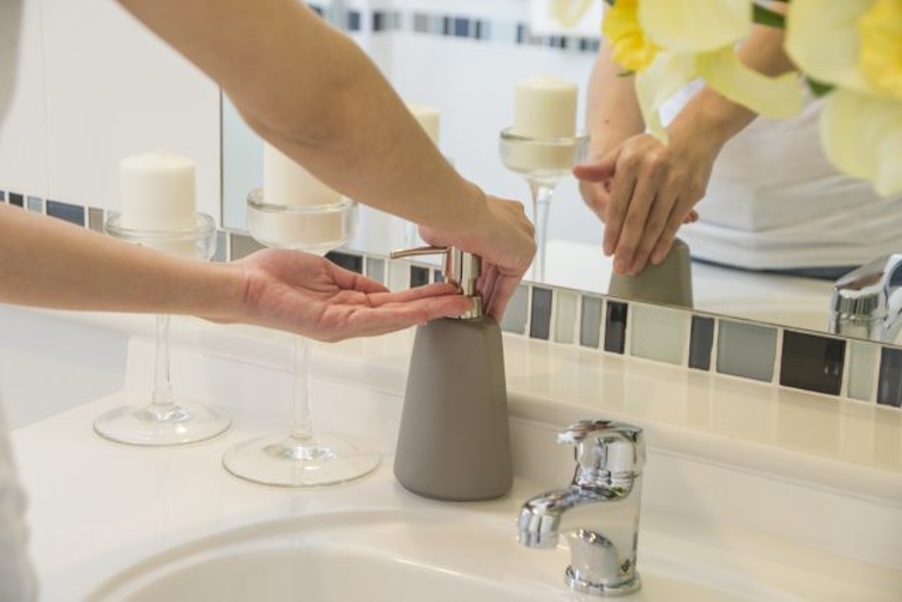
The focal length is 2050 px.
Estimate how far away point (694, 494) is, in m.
1.424
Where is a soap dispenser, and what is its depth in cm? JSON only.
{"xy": [455, 399], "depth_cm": 140.9}
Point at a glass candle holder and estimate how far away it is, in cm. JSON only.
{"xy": [299, 440], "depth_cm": 151.6}
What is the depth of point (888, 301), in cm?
144.1
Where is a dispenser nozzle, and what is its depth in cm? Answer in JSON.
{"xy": [454, 271], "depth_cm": 141.1}
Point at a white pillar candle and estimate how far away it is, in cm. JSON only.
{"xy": [296, 195], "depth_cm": 148.9}
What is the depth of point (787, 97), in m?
0.922
